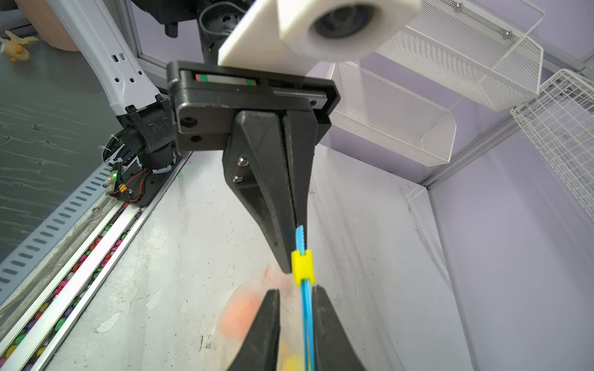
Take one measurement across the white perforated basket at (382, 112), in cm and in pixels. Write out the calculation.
Real size: about 15.6 cm
Edges: (376, 143), (402, 87)
Apparent size = sqrt((402 - 376)^2 + (143 - 87)^2) = 62 px
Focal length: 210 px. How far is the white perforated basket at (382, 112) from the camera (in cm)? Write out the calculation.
Depth = focal length * real size / apparent size = 210 * 15.6 / 62 = 52.8 cm
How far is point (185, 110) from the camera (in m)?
0.094
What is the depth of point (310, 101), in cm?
13.7
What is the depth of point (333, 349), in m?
0.061
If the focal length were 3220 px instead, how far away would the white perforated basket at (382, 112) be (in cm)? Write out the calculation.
Depth = focal length * real size / apparent size = 3220 * 15.6 / 62 = 810.2 cm
